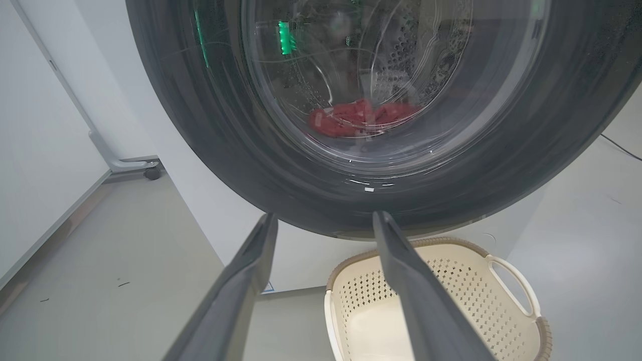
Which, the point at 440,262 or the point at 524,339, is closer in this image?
the point at 524,339

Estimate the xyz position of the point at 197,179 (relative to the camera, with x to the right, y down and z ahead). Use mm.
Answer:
(-166, 11, 338)

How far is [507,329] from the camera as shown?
0.332 metres

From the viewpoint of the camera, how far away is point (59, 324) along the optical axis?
488 millimetres

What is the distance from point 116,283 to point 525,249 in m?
0.944

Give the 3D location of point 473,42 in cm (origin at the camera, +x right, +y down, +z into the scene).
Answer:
(18.6, -15.6, 29.3)

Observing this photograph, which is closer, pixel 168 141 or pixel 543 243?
pixel 168 141

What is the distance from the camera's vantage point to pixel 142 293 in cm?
53.8

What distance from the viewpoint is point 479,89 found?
300 mm

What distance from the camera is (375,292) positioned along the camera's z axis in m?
0.451

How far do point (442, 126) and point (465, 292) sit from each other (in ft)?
0.950

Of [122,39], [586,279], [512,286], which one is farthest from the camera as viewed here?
[586,279]

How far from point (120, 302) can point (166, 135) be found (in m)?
0.474

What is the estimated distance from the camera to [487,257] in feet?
1.214

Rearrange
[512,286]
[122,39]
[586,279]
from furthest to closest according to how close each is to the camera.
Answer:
[586,279] > [512,286] > [122,39]

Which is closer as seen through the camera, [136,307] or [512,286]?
[512,286]

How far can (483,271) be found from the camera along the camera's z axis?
0.377 metres

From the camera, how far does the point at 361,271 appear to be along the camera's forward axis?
0.418m

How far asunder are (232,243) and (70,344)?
0.411 metres

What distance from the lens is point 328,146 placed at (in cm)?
34.7

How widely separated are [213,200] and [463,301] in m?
0.444

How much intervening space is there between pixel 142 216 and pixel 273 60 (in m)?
0.739

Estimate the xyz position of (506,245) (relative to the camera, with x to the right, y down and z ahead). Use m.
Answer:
(0.343, 0.136, 0.445)
